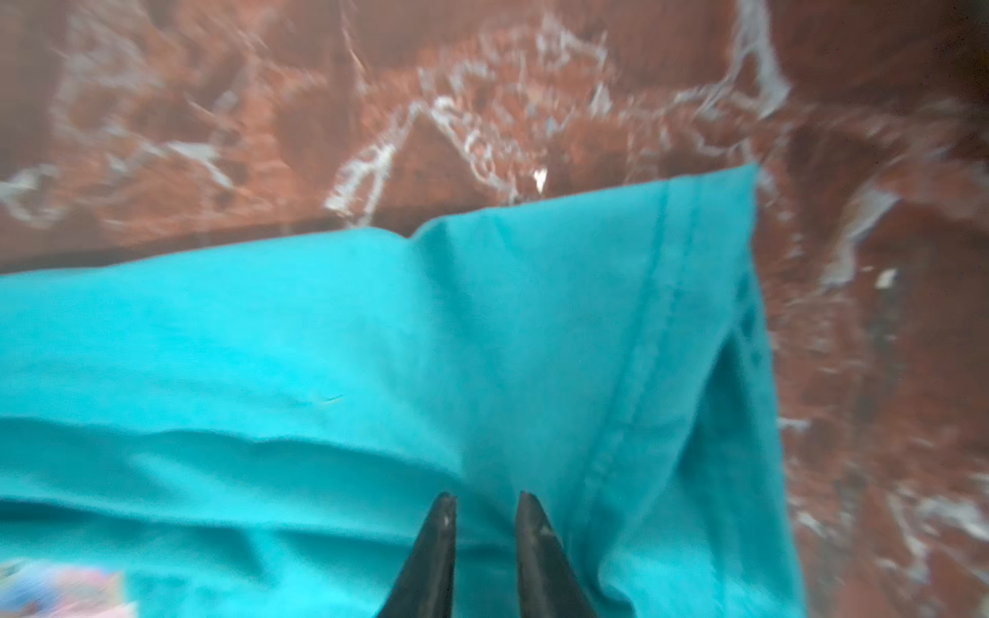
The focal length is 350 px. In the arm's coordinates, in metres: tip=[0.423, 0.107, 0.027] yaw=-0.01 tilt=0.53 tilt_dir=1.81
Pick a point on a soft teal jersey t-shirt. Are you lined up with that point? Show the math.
Soft teal jersey t-shirt: at (249, 400)
Spot straight below the gripper: (488, 478)
Gap right in the image ≈ -0.077 m
Gap up in the image ≈ 0.024 m
Image right, in the arm's axes = (cos(yaw), sin(yaw)) = (cos(-0.01), sin(-0.01)) = (1.000, -0.010)
Image up, in the arm's axes = (-sin(yaw), cos(yaw)) = (0.010, 1.000)
Move = gap right · image right + gap up · image up = -0.077 · (1.000, -0.010) + 0.024 · (0.010, 1.000) = (-0.077, 0.025) m
New position = tip + move = (0.423, 0.107) + (-0.077, 0.025) = (0.346, 0.132) m
Distance to move = √((-0.077)² + 0.025²) = 0.081 m
Lined up (within 0.02 m)? 0.081 ≥ 0.02, so no
